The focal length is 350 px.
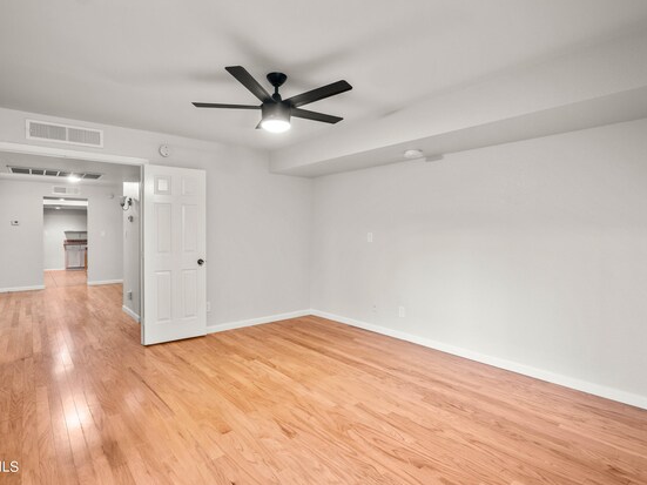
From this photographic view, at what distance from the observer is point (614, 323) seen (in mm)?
2953

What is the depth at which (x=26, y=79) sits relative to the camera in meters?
2.61

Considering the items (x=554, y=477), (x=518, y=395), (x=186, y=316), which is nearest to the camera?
(x=554, y=477)

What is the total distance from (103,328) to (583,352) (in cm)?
552

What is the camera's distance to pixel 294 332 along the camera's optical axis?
15.3 ft

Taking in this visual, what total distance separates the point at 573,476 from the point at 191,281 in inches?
154

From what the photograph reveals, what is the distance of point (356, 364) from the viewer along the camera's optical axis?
11.7ft

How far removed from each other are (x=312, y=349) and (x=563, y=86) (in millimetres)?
3295

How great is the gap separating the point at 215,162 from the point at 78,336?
283 centimetres

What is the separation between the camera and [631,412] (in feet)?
8.96

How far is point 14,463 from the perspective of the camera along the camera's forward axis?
1.93 m

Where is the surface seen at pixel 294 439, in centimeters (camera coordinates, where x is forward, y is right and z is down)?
(226, -20, 127)

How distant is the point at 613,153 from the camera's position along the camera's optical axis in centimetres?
292

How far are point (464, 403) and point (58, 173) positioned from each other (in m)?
8.08

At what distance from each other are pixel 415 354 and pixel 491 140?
7.69 ft

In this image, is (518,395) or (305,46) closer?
(305,46)

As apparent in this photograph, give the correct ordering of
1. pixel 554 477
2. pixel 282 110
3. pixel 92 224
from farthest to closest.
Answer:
pixel 92 224
pixel 282 110
pixel 554 477

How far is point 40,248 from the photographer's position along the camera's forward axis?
7676 mm

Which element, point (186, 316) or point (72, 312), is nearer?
point (186, 316)

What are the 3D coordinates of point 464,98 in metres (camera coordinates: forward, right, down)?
(2.92, 1.16, -1.20)

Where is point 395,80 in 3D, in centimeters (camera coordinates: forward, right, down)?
(276, 56, -128)

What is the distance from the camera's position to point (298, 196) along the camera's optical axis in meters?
5.53

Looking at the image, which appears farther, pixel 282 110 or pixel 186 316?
pixel 186 316
